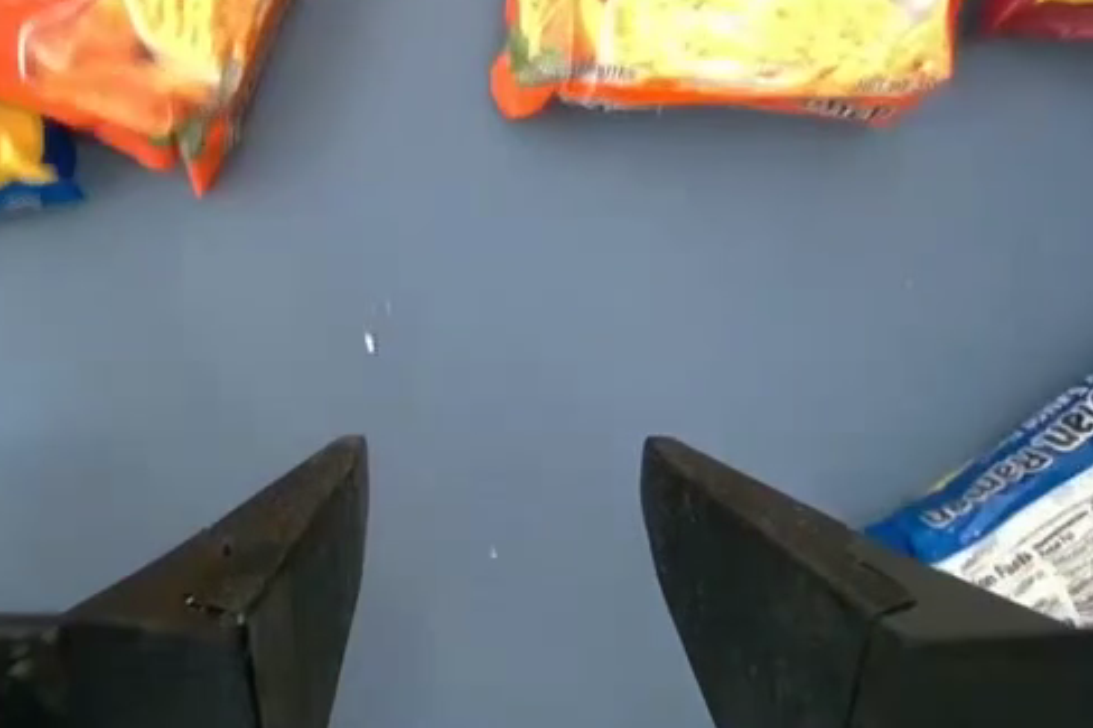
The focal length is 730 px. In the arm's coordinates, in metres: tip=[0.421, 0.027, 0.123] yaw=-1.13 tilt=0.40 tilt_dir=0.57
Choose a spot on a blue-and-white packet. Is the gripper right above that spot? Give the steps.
Blue-and-white packet: at (1044, 507)
Spot straight below the gripper: (495, 420)
Offset right in the image: about 0.154 m
Offset up in the image: about -0.024 m
Image right, in the arm's axes = (cos(yaw), sin(yaw)) = (cos(-1.13), sin(-1.13)) = (0.427, -0.904)
Image up, in the arm's axes = (-sin(yaw), cos(yaw)) = (0.904, 0.427)
Move = offset right * image right + offset up * image up = 0.154 * (0.427, -0.904) + (-0.024) * (0.904, 0.427) = (0.044, -0.149) m
Target = tip + move = (0.421, 0.027) + (0.044, -0.149) = (0.465, -0.122) m
Distance to move = sqrt(0.044^2 + (-0.149)^2) = 0.155 m
Lined up (within 0.02 m)? 0.155 >= 0.02, so no
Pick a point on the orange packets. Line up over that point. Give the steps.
Orange packets: at (720, 12)
Spot straight below the gripper: (495, 420)
Offset right in the image: about 0.063 m
Offset up in the image: about 0.114 m
Image right, in the arm's axes = (cos(yaw), sin(yaw)) = (cos(-1.13), sin(-1.13)) = (0.427, -0.904)
Image up, in the arm's axes = (-sin(yaw), cos(yaw)) = (0.904, 0.427)
Move = offset right * image right + offset up * image up = 0.063 * (0.427, -0.904) + 0.114 * (0.904, 0.427) = (0.130, -0.008) m
Target = tip + move = (0.421, 0.027) + (0.130, -0.008) = (0.551, 0.019) m
Distance to move = sqrt(0.130^2 + (-0.008)^2) = 0.130 m
Lined up before moving (within 0.02 m)? 0.130 >= 0.02, so no
